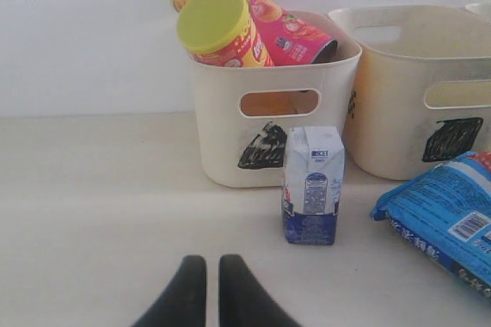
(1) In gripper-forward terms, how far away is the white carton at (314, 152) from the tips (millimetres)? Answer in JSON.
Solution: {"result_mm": 233}
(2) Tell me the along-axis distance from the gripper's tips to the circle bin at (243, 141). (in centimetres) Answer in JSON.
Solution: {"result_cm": 33.3}
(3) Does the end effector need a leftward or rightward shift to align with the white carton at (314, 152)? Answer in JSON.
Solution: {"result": "right"}
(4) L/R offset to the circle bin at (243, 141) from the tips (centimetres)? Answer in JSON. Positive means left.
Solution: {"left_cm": -2.9}
